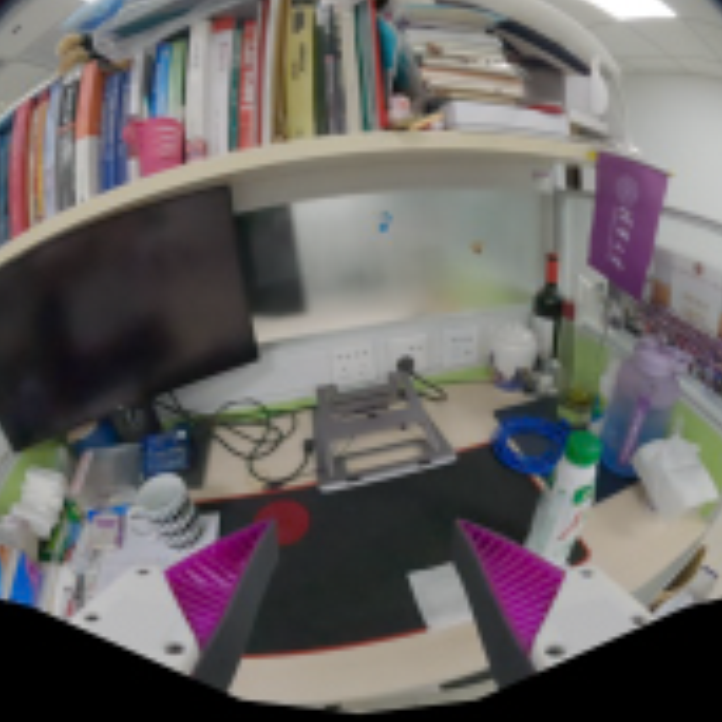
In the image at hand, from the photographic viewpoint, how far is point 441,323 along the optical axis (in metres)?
0.752

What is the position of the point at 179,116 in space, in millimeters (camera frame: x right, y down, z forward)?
(-252, -346, 379)

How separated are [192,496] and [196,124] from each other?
0.591 m

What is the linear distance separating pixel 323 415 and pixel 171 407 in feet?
1.035

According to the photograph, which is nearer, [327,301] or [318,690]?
[318,690]

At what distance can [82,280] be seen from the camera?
446 millimetres

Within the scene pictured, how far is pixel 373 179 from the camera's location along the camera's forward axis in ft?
2.028

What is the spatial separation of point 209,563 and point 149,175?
0.507m

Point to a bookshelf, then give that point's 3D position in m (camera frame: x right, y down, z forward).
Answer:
(247, 78), at (-0.150, -0.377, 0.359)

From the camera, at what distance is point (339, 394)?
0.687 meters

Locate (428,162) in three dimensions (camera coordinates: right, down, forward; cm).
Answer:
(12.3, -36.7, 60.1)

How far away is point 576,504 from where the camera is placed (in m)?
0.316

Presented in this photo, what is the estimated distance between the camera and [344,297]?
2.370 feet

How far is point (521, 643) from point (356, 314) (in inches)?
27.72

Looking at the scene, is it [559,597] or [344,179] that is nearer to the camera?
[559,597]

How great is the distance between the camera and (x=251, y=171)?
0.427 meters

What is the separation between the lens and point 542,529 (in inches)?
13.78

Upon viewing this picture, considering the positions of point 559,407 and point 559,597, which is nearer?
point 559,597
